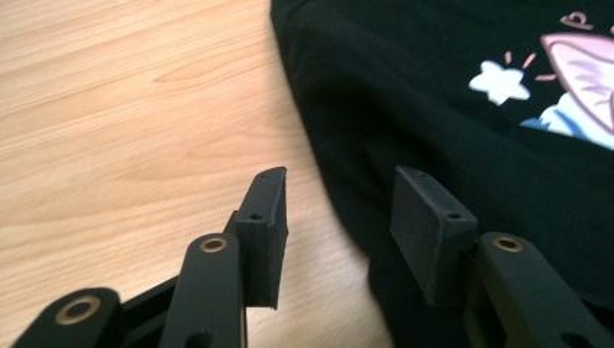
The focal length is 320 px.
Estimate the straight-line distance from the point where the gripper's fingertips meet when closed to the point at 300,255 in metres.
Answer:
0.030

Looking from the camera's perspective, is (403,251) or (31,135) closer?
(403,251)

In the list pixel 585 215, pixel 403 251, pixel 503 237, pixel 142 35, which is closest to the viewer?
pixel 503 237

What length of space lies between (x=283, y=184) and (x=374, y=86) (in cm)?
5.7

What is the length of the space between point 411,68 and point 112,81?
16.2 centimetres

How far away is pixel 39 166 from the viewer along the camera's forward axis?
154 millimetres

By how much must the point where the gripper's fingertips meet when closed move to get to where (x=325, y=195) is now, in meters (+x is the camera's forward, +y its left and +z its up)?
(0.019, 0.002, -0.001)

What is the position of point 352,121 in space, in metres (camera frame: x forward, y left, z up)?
(0.130, -0.019, 0.022)

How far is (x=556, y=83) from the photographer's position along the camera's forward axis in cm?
15.1

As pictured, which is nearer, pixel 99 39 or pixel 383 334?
pixel 383 334

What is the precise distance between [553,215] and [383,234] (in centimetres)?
6.9

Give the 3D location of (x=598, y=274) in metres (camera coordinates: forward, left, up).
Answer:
(0.094, -0.087, -0.030)

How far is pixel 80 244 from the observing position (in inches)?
5.28

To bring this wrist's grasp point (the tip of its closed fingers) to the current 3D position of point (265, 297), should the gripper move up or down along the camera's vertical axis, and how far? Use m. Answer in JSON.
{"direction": "down", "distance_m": 0.022}

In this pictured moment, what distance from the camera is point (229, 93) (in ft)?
0.542

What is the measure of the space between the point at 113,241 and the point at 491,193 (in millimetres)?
149

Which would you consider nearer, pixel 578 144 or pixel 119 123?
pixel 578 144

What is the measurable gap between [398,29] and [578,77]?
0.295 feet

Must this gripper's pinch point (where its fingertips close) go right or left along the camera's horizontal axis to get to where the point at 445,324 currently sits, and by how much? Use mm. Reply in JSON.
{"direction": "right", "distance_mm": 29}

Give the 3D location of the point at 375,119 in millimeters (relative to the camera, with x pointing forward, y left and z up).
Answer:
(128, -28, 22)

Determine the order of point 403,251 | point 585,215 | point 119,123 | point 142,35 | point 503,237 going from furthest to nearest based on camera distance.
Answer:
point 142,35
point 119,123
point 585,215
point 403,251
point 503,237

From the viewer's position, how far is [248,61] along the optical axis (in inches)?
6.87

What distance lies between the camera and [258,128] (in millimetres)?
154

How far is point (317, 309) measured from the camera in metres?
0.116

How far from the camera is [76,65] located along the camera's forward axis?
184 millimetres

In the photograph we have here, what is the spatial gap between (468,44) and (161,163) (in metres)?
0.168

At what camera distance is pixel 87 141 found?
158mm
